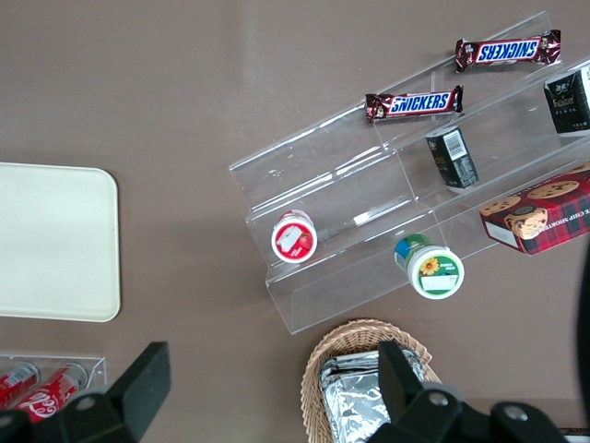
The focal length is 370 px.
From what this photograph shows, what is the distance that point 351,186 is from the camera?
1.844 ft

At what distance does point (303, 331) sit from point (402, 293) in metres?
0.172

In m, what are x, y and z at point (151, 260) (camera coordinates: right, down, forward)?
(-0.240, 0.068, 0.591)

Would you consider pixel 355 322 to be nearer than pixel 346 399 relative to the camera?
No

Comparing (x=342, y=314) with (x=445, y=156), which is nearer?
(x=445, y=156)

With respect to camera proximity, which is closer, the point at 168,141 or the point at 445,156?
the point at 445,156

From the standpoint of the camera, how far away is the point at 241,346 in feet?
2.011

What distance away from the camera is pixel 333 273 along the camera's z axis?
0.573 m

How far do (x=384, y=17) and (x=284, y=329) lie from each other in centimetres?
49.8

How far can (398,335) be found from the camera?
0.589 m

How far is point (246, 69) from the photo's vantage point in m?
0.535

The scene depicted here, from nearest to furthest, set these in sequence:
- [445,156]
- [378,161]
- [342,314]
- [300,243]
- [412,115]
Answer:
[300,243]
[445,156]
[412,115]
[378,161]
[342,314]

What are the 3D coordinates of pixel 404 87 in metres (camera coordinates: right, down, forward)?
(0.150, -0.190, 0.531)

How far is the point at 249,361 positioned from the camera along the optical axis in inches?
24.31

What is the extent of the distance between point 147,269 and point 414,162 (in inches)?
17.93

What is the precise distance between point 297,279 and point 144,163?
0.969 ft

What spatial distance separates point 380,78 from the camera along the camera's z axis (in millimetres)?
532

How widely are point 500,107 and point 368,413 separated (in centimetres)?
47.8

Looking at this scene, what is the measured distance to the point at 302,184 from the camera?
1.828 ft

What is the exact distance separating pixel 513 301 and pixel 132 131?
0.650 metres

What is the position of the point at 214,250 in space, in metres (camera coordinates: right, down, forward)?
(-0.138, 0.051, 0.585)

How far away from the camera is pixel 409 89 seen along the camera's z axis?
0.532 meters

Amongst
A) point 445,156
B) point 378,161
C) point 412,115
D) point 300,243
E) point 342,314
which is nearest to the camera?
point 300,243
